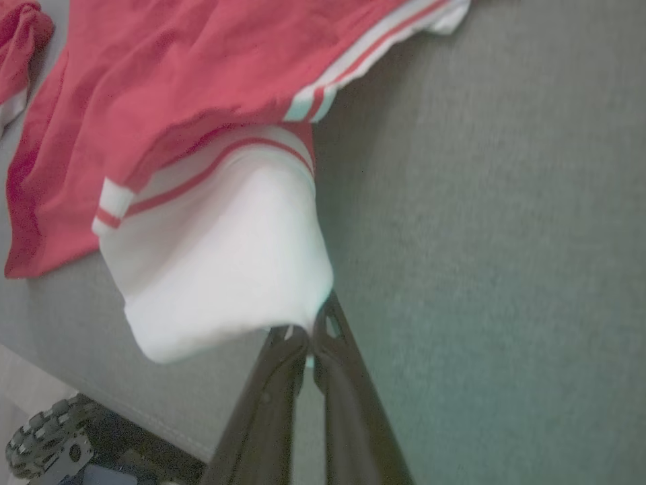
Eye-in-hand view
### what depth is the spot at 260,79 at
7.3 inches

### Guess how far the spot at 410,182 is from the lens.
6.7 inches

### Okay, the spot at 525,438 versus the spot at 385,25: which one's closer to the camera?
the spot at 525,438

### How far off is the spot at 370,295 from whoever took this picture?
6.5 inches

